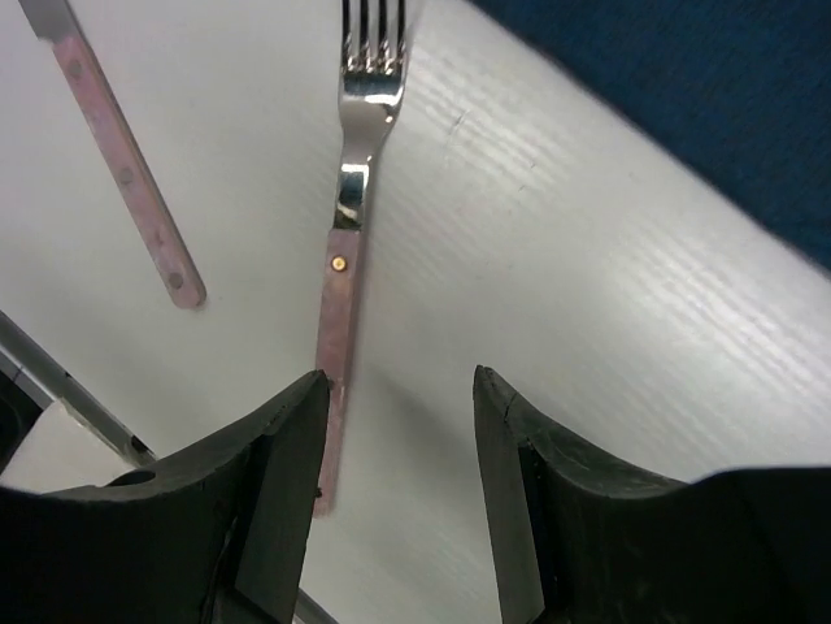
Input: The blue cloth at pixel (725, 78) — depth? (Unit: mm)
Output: Roughly 159 millimeters.
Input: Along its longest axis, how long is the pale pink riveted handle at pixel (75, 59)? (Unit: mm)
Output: Looks like 120 millimeters.
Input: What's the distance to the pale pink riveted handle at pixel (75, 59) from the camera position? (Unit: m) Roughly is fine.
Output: 0.20 meters.
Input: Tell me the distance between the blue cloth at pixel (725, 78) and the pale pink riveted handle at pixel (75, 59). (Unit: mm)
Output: That's roughly 239 millimeters.
